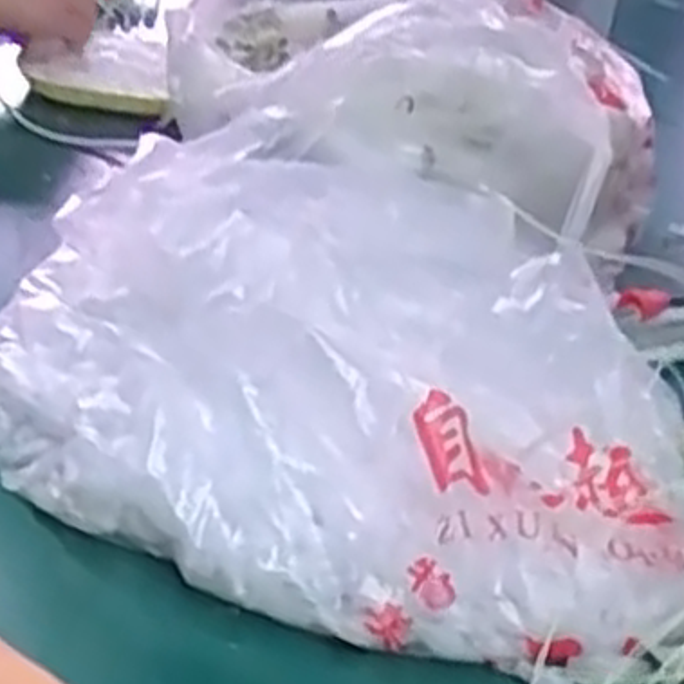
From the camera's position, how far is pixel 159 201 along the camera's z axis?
61.4cm

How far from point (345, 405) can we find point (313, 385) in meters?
0.03

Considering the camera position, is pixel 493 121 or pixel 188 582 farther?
pixel 493 121

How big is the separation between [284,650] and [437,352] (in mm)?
142

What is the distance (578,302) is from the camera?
1.822ft

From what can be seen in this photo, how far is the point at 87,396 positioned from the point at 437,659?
0.615ft

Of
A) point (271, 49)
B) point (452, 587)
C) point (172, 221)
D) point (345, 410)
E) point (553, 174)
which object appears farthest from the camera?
point (271, 49)

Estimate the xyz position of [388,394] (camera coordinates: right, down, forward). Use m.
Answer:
(0.020, 0.022, 0.532)

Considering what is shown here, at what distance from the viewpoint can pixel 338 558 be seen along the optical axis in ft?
1.63

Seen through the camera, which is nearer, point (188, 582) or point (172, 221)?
point (188, 582)

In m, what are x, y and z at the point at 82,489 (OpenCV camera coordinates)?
(-0.107, 0.061, 0.527)

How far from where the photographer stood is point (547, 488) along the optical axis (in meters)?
0.54

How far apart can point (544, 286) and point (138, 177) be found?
8.01 inches

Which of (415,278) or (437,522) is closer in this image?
(437,522)

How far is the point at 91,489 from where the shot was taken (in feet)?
1.72

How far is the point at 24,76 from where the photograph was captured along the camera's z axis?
986 mm

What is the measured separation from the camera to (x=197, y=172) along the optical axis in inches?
23.98

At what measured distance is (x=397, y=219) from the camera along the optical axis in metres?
0.62

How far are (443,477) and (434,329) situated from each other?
0.232 feet

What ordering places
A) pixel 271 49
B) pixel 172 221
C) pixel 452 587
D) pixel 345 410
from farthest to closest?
pixel 271 49 > pixel 172 221 > pixel 345 410 > pixel 452 587

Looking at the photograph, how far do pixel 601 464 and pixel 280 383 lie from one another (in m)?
0.15

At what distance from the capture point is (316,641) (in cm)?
49.2

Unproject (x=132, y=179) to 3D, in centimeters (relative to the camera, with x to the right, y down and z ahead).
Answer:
(-9.9, -7.6, 61.0)
